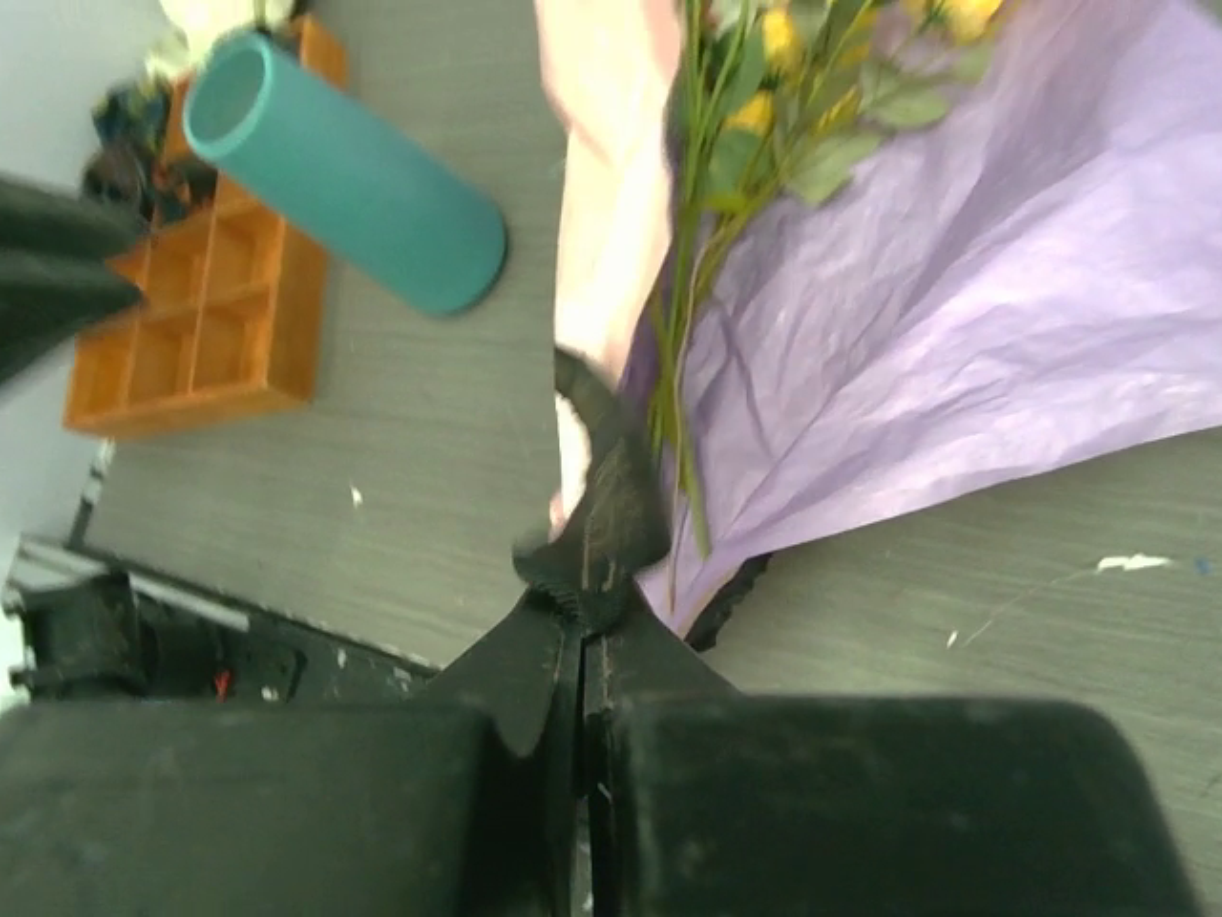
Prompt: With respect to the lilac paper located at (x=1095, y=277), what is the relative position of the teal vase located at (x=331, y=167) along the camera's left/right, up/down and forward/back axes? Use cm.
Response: left by 35.0cm, up by 9.8cm and forward by 14.9cm

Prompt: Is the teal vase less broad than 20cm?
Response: yes

